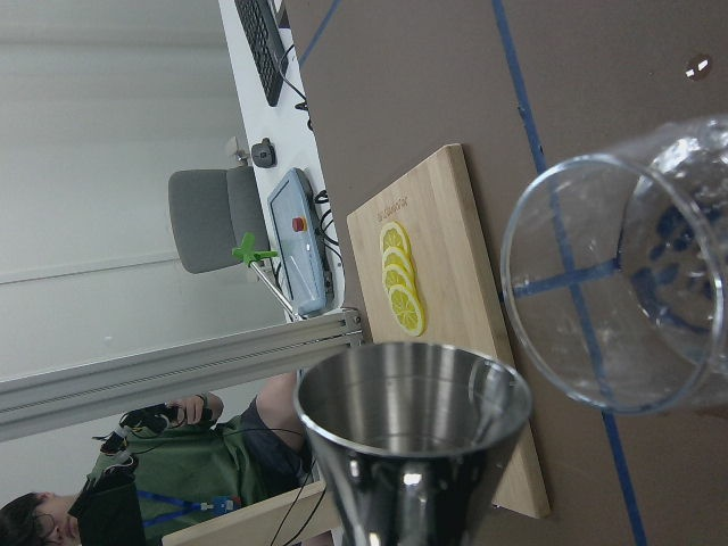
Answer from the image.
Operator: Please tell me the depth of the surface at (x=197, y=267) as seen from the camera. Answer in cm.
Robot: 227.0cm
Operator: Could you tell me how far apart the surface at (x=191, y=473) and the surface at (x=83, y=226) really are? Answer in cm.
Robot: 137.8cm
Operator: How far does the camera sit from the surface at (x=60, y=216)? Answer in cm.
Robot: 238.7cm
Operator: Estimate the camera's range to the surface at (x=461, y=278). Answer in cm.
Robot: 48.0cm
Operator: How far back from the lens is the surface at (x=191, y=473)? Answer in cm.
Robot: 162.3cm
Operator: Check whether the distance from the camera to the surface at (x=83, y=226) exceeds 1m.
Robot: yes
